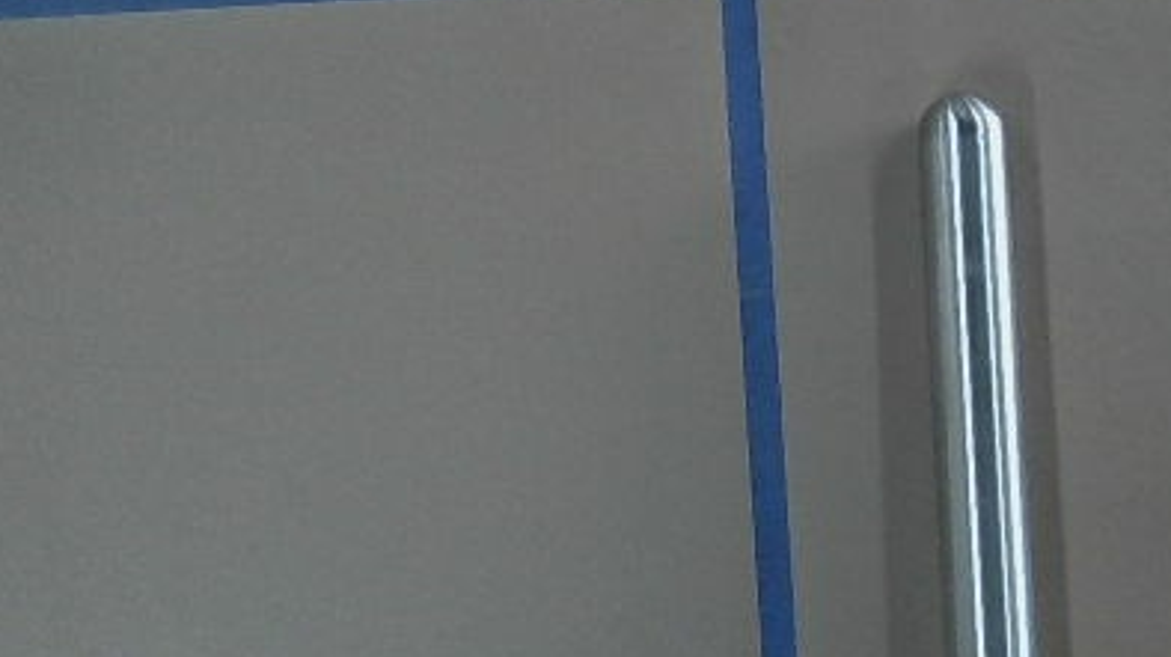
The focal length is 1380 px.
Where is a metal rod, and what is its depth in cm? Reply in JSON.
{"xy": [961, 138], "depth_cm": 37.2}
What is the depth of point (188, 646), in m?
0.37
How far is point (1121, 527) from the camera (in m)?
0.39
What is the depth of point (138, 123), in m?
0.38
